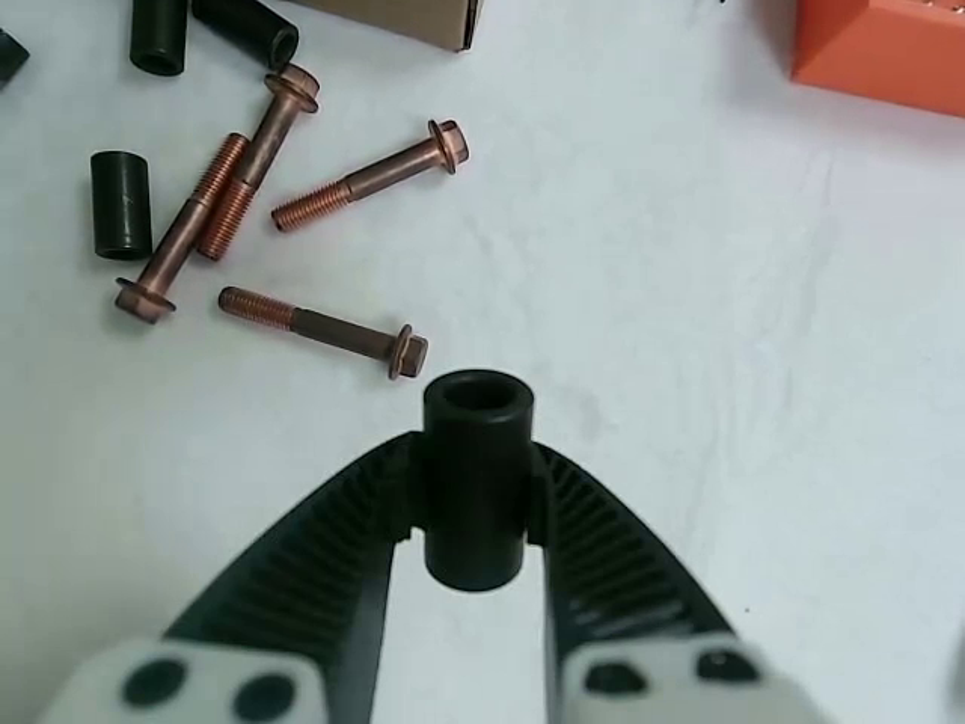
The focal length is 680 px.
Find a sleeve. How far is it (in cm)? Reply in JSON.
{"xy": [478, 454], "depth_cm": 12.6}
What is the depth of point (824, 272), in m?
0.267
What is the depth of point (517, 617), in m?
0.242
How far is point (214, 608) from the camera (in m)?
0.090
